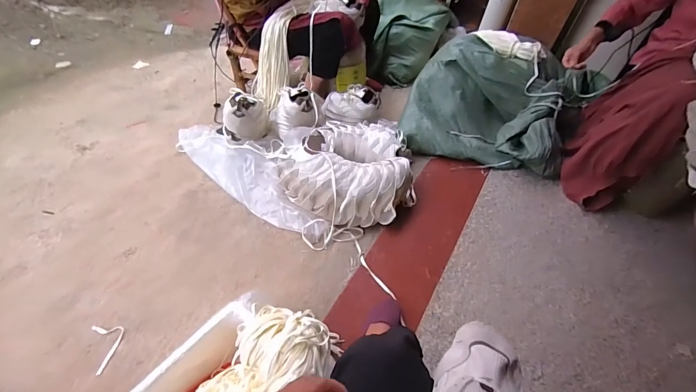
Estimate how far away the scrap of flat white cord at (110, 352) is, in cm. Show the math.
Edges: (94, 325), (99, 375)
Real size ≈ 12.8 cm
Size in pixels = √((99 - 94)² + (375 - 325)²) = 50 px
Focal length ≈ 350 px
Distance = focal length × real size / size in pixels = 350 × 12.8 / 50 = 89.6 cm
